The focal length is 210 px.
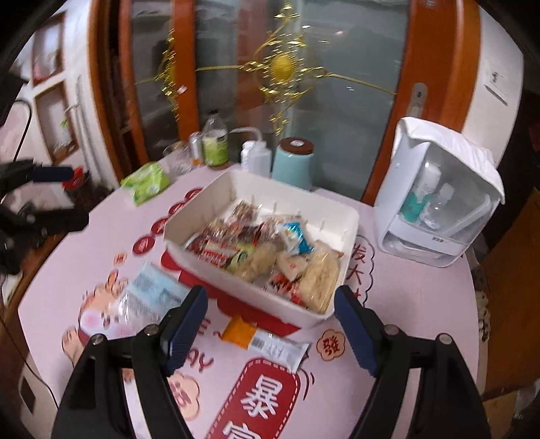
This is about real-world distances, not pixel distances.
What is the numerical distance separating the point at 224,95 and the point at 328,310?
64.1 centimetres

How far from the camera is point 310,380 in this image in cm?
25.3

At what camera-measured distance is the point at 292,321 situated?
30.5 cm

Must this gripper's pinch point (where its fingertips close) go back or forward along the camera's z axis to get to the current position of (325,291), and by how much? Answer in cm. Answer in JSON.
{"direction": "forward", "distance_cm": 15.9}

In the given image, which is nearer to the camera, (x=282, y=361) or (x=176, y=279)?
(x=282, y=361)

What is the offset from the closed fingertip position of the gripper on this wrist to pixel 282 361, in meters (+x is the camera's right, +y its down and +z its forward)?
(0.016, 0.154, 0.132)

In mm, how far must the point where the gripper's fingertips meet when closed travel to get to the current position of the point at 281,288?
188

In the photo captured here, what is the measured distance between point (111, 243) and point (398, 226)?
0.653 meters

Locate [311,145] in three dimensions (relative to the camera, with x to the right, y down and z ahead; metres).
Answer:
(0.102, -0.220, 0.479)

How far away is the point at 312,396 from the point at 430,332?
276 millimetres

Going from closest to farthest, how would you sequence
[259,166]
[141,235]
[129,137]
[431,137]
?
[431,137]
[141,235]
[259,166]
[129,137]

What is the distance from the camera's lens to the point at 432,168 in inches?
11.26

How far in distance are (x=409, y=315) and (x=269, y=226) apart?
1.141 ft

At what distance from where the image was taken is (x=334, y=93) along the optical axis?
41.6cm

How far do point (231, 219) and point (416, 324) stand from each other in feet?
1.538

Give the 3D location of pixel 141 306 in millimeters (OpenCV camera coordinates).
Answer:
(-217, 125, 281)

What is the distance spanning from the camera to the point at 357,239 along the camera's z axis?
45.5cm

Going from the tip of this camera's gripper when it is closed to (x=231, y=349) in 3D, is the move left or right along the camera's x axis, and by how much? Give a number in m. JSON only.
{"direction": "left", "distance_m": 0.063}

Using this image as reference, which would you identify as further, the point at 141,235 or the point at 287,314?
the point at 141,235

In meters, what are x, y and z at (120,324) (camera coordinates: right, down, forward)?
(-0.279, 0.170, 0.279)

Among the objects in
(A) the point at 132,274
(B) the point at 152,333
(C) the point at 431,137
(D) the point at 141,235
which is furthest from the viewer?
(D) the point at 141,235

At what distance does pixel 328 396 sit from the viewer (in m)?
0.233

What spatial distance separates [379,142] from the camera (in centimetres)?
45.6

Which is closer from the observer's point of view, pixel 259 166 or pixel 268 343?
pixel 268 343

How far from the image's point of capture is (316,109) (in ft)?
1.541

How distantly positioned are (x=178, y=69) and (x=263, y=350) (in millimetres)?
811

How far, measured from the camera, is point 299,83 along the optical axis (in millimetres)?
430
